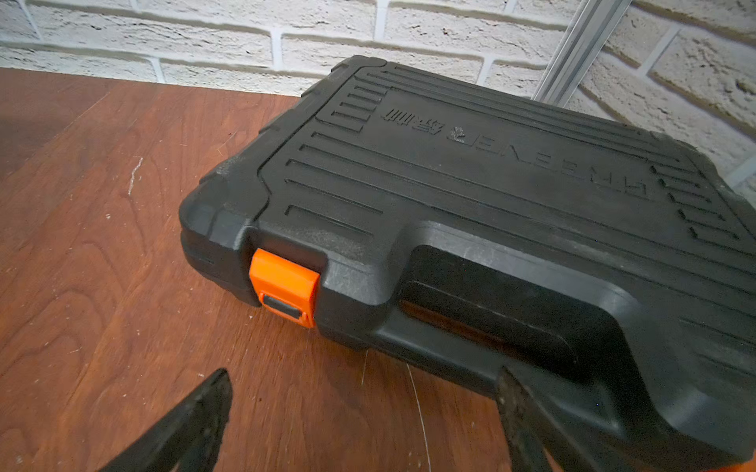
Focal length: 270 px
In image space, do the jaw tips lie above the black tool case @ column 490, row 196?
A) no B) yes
A
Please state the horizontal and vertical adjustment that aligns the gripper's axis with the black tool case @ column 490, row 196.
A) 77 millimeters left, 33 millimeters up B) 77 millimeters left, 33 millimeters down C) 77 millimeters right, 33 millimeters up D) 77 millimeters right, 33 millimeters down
C
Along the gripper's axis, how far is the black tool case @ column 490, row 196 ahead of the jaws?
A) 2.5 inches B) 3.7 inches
B
